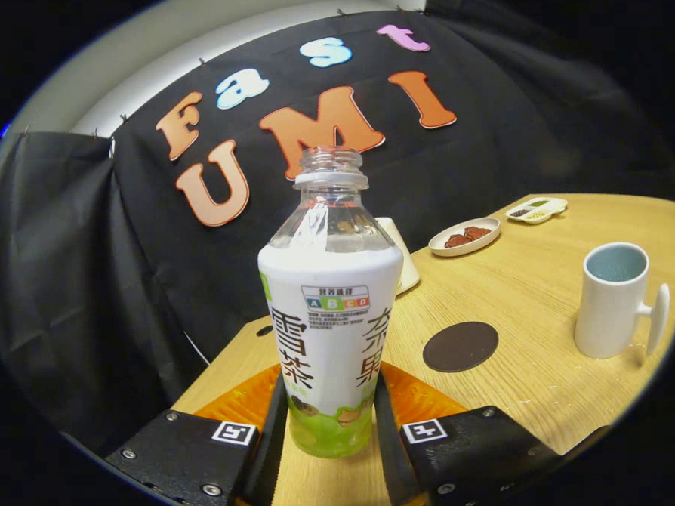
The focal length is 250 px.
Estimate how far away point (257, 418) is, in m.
0.081
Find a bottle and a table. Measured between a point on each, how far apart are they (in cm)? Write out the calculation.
Bottle: pixel (328, 317), depth ≈ 8.2 cm
Table: pixel (522, 294), depth ≈ 27.1 cm
Gap in the image plane ≈ 27.4 cm
Depth gap = 27.1 - 8.2 = 18.9 cm
Distance = √(gap in the image plane² + depth gap²) = √(27.4² + 18.9²) = 33.3 cm
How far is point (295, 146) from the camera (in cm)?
69.1
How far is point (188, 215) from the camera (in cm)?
77.4
